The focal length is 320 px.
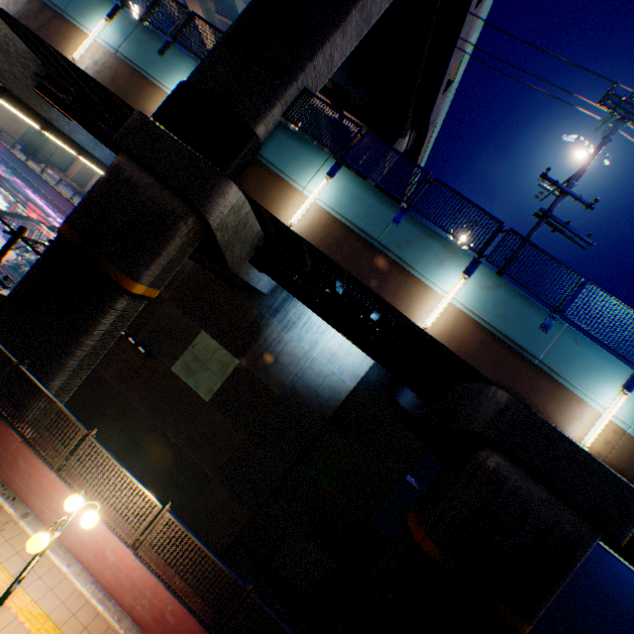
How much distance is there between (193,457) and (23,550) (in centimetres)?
1215

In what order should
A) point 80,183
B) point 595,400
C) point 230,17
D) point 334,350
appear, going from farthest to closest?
point 80,183 > point 230,17 > point 334,350 > point 595,400

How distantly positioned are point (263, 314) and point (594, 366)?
14819mm

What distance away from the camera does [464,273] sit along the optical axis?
30.0 feet

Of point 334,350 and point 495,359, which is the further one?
point 334,350

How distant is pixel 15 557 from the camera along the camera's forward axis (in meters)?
6.43

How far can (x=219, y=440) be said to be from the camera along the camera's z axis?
1825 cm

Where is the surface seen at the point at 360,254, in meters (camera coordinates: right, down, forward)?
(1.30, -1.90, 9.56)

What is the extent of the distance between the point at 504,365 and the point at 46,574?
11781 mm

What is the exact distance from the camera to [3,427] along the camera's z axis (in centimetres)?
759

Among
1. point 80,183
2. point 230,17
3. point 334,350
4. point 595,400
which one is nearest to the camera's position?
point 595,400

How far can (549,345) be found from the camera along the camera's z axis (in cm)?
878

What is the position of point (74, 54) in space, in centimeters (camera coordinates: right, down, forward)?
(-857, -927, 1121)

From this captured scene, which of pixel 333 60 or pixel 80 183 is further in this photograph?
pixel 80 183

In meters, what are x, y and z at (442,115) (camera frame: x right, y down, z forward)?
(10.44, -16.79, 26.41)

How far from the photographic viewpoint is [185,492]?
1814 cm

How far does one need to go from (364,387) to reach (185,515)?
41.3ft

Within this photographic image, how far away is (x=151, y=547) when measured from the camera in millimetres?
6957

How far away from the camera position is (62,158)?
60188 millimetres

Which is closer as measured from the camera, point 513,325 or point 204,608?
point 204,608

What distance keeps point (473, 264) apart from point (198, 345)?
50.7ft

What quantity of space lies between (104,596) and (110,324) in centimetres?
682

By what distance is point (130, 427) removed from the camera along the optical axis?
18812 millimetres
